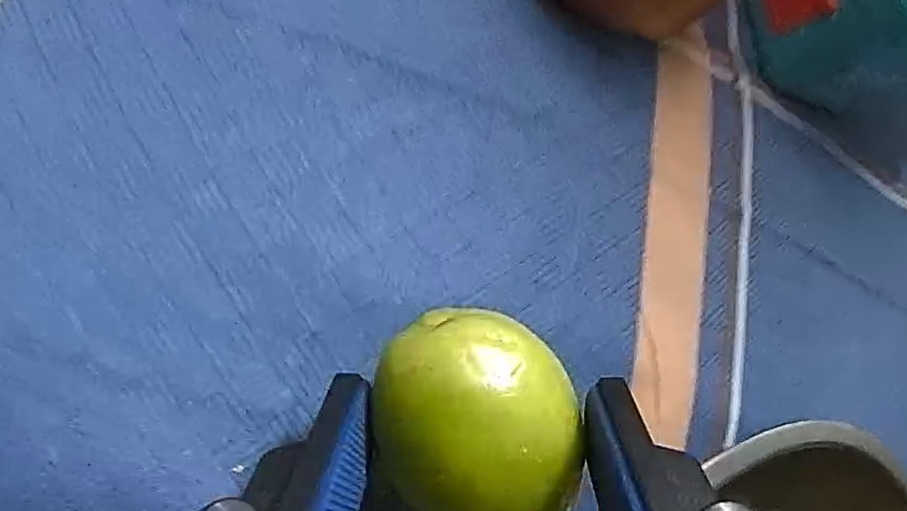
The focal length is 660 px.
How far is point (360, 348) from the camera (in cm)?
14.6
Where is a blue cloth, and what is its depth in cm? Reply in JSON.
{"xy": [33, 123], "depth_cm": 12.3}
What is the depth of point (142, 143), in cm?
13.4
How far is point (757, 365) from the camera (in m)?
0.205
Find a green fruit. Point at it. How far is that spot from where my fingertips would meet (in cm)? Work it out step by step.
Where the fingertips would meet: pixel (469, 389), depth ≈ 13.1 cm
Green fruit: pixel (474, 409), depth ≈ 10.8 cm
Ahead = object depth − fingertip depth = 10.8 − 13.1 = -2.3 cm
Right of the fingertips ≈ 0.1 cm
Down from the fingertips ≈ -0.2 cm
Distance = √(ahead² + right² + down²) = √((-2.3)² + 0.1² + (-0.2)²) = 2.3 cm
